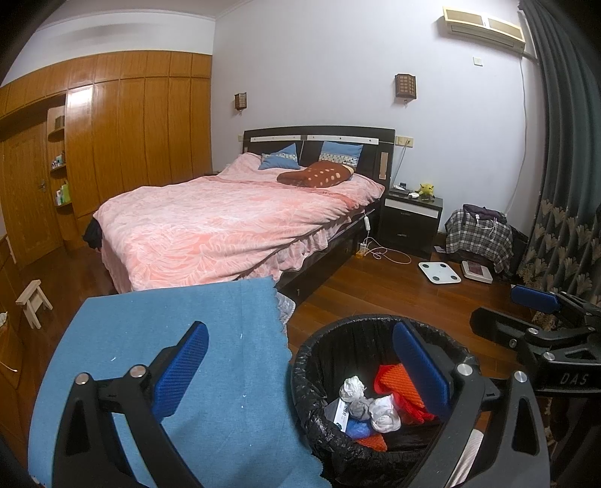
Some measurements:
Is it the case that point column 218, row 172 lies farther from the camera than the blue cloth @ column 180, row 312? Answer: Yep.
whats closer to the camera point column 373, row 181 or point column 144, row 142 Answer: Point column 373, row 181.
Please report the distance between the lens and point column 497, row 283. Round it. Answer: Approx. 1.3m.
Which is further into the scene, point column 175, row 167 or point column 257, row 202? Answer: Point column 175, row 167.
